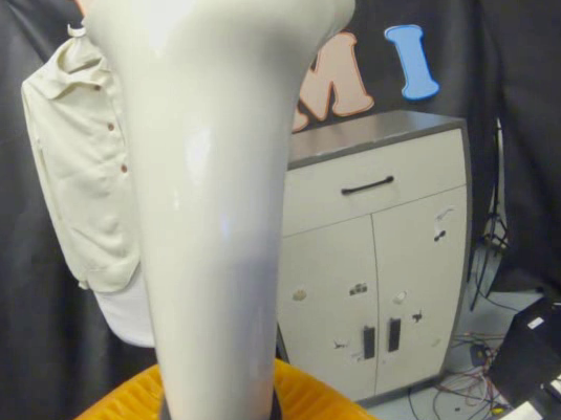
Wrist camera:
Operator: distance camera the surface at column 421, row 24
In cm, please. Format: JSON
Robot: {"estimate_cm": 95.5}
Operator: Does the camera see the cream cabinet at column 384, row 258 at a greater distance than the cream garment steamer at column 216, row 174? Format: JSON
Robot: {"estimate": true}
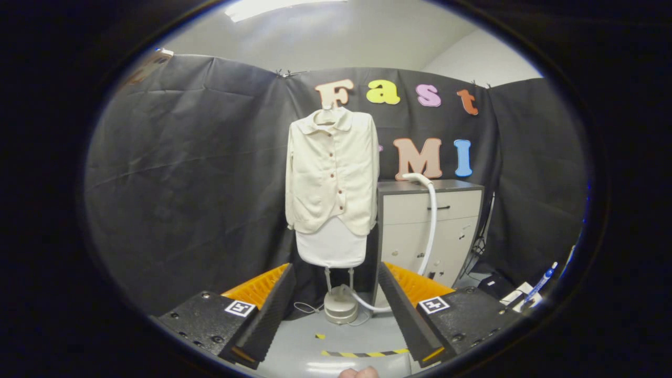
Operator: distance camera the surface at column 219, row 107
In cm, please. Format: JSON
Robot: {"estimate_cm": 54.4}
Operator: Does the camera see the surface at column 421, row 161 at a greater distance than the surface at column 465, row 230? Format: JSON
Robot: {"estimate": true}
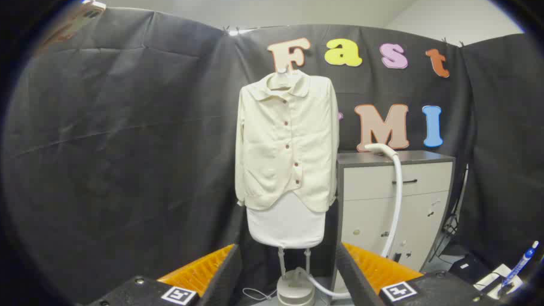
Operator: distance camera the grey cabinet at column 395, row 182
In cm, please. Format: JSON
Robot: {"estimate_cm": 63.7}
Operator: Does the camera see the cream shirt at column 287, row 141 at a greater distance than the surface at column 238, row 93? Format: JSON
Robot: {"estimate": false}
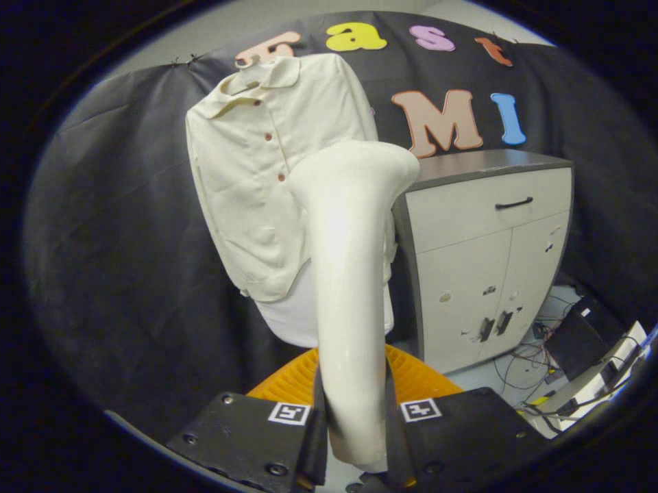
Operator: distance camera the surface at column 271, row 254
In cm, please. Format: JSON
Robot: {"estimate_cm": 47.6}
